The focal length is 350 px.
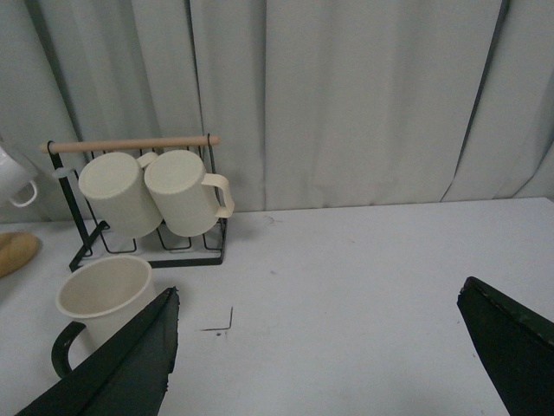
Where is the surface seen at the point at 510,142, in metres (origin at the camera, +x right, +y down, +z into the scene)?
(0.392, -0.117, 0.575)

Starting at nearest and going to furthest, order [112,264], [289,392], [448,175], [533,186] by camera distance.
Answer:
[289,392] → [112,264] → [448,175] → [533,186]

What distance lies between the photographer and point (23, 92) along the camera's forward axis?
484mm

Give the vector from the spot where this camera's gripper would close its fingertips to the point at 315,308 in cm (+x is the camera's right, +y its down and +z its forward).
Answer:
(4.1, 10.2, 34.2)

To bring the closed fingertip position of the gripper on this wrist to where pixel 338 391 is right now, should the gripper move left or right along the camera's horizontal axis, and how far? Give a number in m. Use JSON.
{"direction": "right", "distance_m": 0.054}

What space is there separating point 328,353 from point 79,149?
0.427 metres

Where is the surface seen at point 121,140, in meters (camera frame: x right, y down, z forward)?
(-0.222, -0.102, 0.488)

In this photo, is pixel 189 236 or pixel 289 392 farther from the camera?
pixel 189 236

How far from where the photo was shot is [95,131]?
1.772 feet

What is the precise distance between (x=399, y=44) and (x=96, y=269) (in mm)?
490

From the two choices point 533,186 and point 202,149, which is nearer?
point 202,149

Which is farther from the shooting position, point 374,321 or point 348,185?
point 348,185

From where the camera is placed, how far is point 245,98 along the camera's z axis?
510 millimetres

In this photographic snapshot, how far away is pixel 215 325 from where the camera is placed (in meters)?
0.422

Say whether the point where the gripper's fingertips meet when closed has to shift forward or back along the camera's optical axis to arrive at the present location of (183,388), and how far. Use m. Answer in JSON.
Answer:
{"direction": "forward", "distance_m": 0.253}

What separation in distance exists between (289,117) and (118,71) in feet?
0.825

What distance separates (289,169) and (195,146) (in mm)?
172

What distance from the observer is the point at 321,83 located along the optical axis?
1.645ft

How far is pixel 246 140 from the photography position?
0.552 meters

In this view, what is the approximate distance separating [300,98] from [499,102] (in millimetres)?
310

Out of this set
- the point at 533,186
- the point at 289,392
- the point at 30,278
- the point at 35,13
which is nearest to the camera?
the point at 289,392

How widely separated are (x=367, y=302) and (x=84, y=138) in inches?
19.66

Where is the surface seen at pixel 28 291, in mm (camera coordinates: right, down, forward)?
(-353, 112, 483)

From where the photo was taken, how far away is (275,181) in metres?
0.606

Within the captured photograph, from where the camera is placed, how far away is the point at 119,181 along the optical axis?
0.419 metres

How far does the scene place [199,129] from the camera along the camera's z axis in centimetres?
52.9

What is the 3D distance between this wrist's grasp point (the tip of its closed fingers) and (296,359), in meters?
0.312
